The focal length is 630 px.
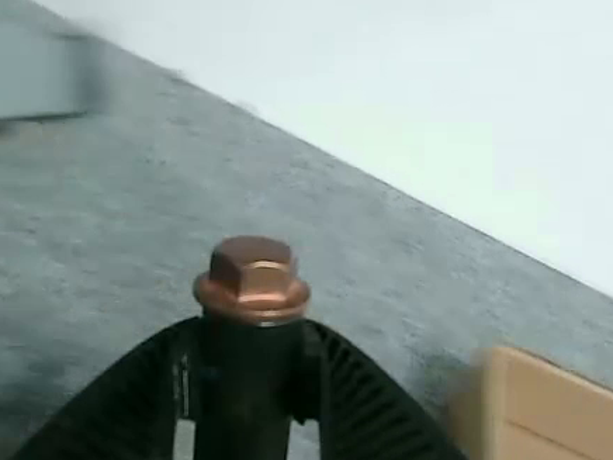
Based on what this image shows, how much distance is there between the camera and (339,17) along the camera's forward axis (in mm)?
440

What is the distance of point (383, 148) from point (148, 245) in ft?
0.704

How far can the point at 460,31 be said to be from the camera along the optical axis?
1.380 feet

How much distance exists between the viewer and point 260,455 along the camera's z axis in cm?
12.2

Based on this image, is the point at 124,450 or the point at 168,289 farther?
the point at 168,289

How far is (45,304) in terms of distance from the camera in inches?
10.47

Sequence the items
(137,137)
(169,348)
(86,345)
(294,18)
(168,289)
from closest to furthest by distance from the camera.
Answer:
(169,348), (86,345), (168,289), (137,137), (294,18)

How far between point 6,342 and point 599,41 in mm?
373

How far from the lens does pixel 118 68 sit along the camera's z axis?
1.539ft

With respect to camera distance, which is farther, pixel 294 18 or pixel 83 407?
pixel 294 18

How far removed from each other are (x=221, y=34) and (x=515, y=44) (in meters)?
0.209

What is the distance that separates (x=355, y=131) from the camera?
1.546ft

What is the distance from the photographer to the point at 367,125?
46.6 cm

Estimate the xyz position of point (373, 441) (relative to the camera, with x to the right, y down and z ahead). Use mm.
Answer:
(10, 31, 95)

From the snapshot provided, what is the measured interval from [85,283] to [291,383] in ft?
0.617

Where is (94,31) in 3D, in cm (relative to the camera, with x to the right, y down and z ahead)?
(-17.2, -16.1, 50.6)

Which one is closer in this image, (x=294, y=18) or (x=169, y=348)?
(x=169, y=348)

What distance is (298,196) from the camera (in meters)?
0.415

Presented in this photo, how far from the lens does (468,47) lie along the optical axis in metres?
0.423

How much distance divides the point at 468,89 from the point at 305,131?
0.123m

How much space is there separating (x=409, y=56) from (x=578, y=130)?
0.121 metres

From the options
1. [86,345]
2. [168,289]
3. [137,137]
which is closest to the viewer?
[86,345]

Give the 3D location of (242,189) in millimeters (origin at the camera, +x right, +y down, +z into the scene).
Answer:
(-40, -26, 397)
